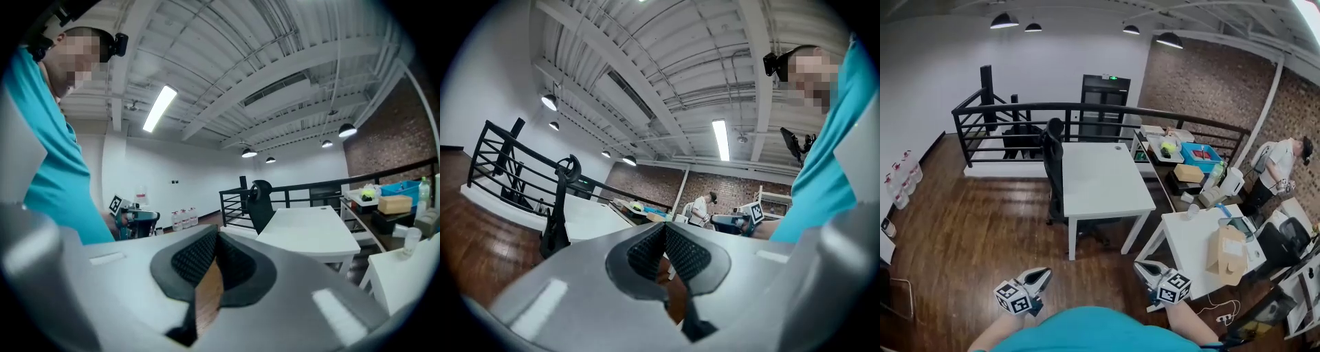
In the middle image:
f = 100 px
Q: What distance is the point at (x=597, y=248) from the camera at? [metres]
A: 0.054 metres or so.
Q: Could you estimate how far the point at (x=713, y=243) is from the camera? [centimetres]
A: Estimated at 6.1 centimetres.
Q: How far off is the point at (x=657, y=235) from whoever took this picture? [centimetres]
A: About 9.3 centimetres from the camera.
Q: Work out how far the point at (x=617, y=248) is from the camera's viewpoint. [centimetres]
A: 5.8 centimetres from the camera.
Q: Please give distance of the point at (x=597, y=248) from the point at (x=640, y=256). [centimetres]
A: ~3.3 centimetres
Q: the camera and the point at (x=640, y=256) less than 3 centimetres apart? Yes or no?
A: no
